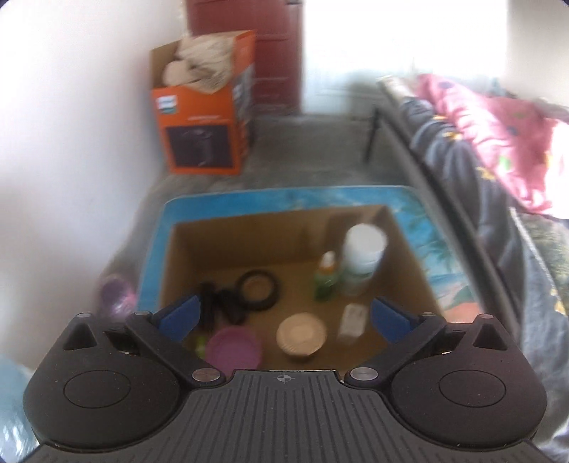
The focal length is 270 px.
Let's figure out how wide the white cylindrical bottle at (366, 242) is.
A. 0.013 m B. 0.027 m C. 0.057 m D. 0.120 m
C.
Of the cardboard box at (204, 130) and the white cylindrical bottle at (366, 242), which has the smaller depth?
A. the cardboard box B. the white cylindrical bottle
B.
